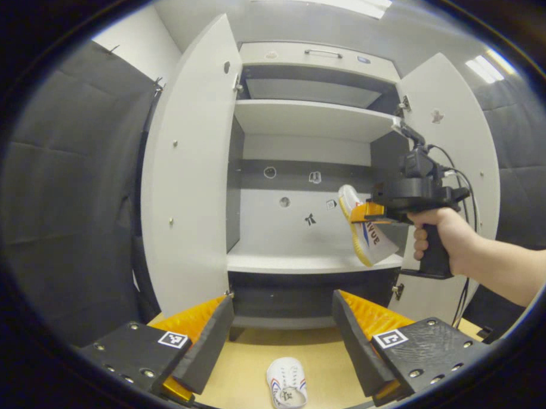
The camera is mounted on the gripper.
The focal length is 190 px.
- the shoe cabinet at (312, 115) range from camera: 49.5 cm
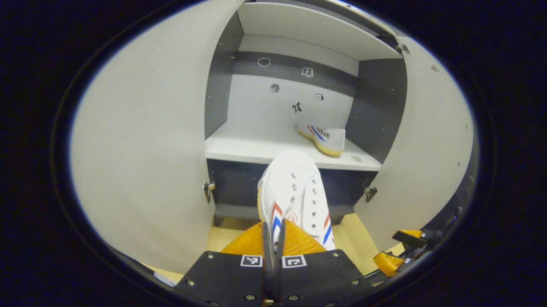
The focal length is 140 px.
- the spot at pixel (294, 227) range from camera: 11.1 cm
